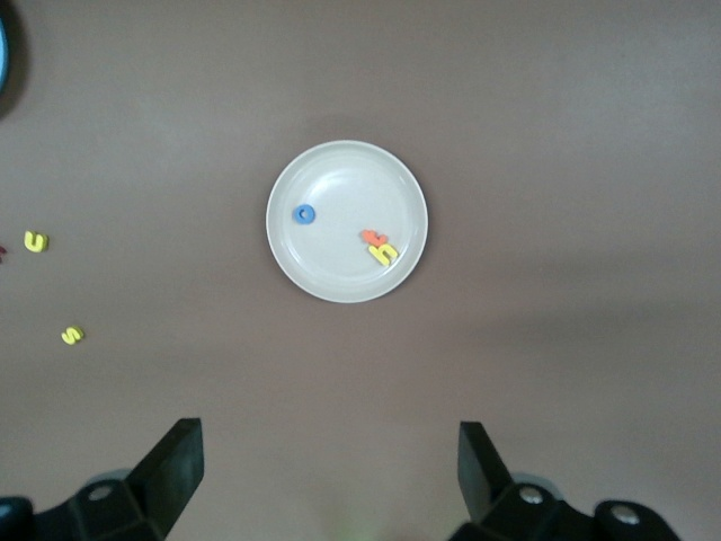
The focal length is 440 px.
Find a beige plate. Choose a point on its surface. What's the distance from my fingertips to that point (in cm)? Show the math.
Where the fingertips would meet: at (334, 431), depth ≈ 16.4 cm
Beige plate: at (339, 182), depth ≈ 54.3 cm
Ahead = object depth - fingertip depth = 54.3 - 16.4 = 37.9 cm
Right of the fingertips ≈ -1.9 cm
Down from the fingertips ≈ -17.2 cm
Total distance = sqrt(ahead^2 + right^2 + down^2) = sqrt(37.9^2 + (-1.9)^2 + (-17.2)^2) = 41.7 cm
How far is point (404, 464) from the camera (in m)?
0.627
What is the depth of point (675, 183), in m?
0.530
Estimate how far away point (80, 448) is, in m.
0.647
